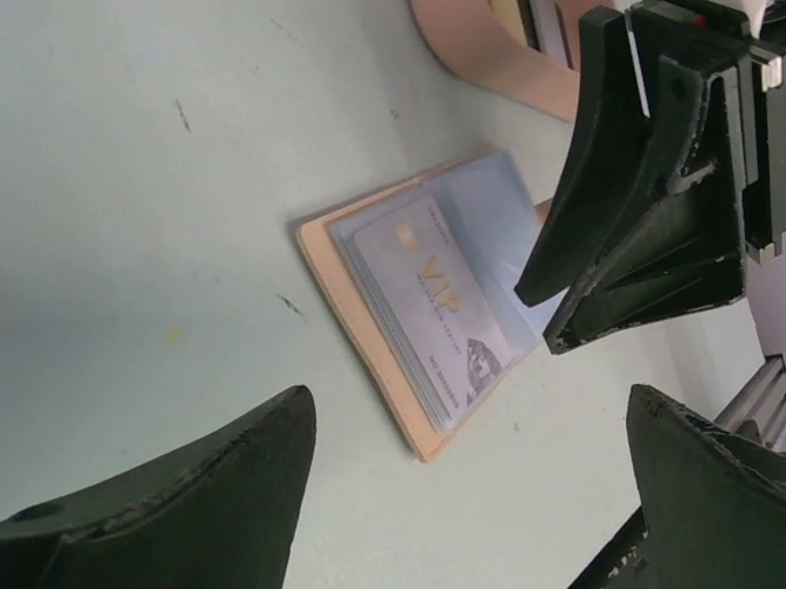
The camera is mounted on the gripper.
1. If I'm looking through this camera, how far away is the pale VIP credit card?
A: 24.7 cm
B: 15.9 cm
A: 24.7 cm
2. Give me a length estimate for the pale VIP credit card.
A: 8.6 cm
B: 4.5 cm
A: 8.6 cm
